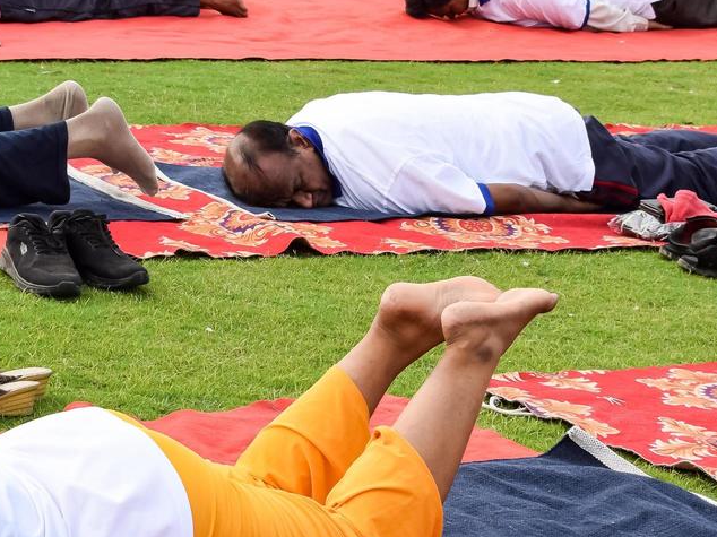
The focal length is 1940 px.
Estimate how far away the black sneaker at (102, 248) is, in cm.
632.0
